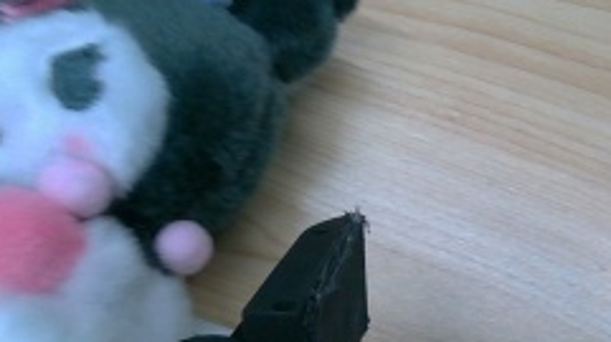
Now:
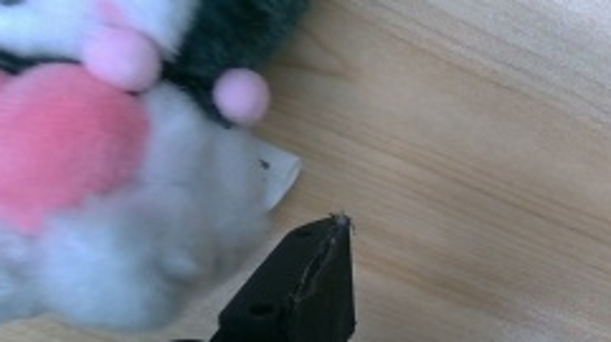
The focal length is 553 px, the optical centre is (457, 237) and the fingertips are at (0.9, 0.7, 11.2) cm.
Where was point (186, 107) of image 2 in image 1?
[128, 238]
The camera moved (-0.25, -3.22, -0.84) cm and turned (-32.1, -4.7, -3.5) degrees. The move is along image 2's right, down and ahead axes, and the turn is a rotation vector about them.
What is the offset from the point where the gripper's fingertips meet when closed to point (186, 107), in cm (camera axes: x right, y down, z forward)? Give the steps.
In image 1: (128, 238)
Lens distortion: small
Corrected for the turn = (128, 238) rotated by (32.1, 4.7, 3.5) degrees = (145, -123)
Disparity in y = -123 - 107 = -230 px
Pixels from centre = -123 - 237 = -360 px
Depth = (focal length · move down - pixels from centre · move ahead) / disparity = (553 · (-3.22) - (-360) · (-0.84)) / (-230) = (-1780.66 - 302.4) / (-230) = -2083.06 / (-230) = 9.1 cm
Right of the camera = (x - centre x) · depth / focal length = (186 - 457) · 9.1 / 553 = -4.5 cm
Down from the camera = (y - centre y) · depth / focal length = (107 - 237) · 9.1 / 553 = -2.1 cm
Offset = (right, down, depth) - fingertips = (-4.5, -2.1, 9.1) - (0.9, 0.7, 11.2) = (-5.4, -2.8, -2.1) cm
Between the fingers? no
